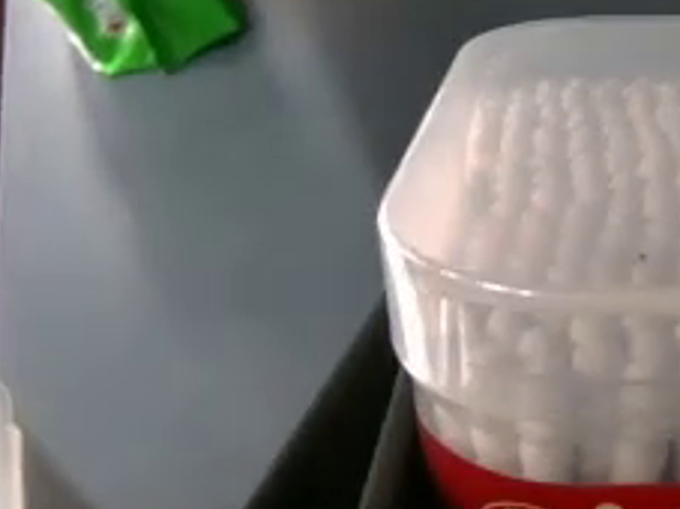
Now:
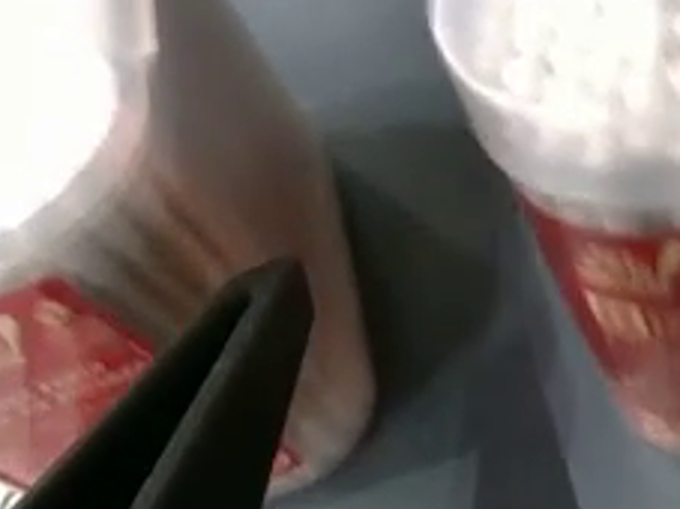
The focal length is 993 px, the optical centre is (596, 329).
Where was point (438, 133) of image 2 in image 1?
out of view
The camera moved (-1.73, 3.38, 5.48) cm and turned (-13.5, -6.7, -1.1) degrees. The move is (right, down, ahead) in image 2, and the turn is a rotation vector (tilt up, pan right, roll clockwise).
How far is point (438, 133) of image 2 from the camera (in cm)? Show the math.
Same point in image 1: out of view, so can't triangulate
Estimated depth ≈ 20.8 cm
